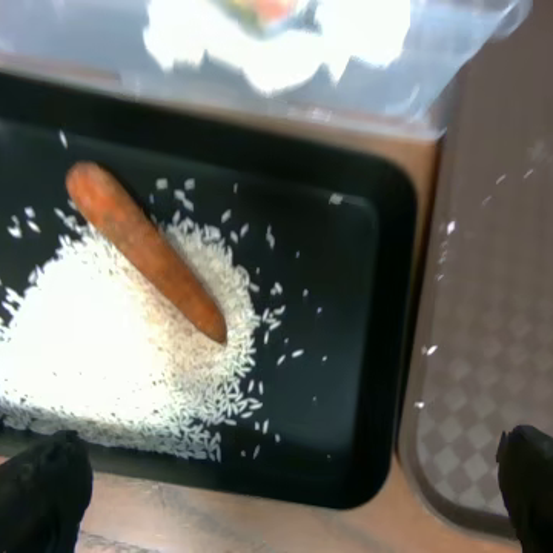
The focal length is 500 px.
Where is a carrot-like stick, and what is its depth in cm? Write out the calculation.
Location: (100, 198)
Endpoints: (70, 168), (224, 323)
Apparent size = √((224 - 70)² + (323 - 168)²) = 218 px
Real size ≈ 11.8 cm
Depth = focal length · real size / apparent size = 500 · 11.8 / 218 = 27.1 cm
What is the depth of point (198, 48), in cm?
29.3
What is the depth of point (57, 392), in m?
0.260
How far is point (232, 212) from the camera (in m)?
0.301
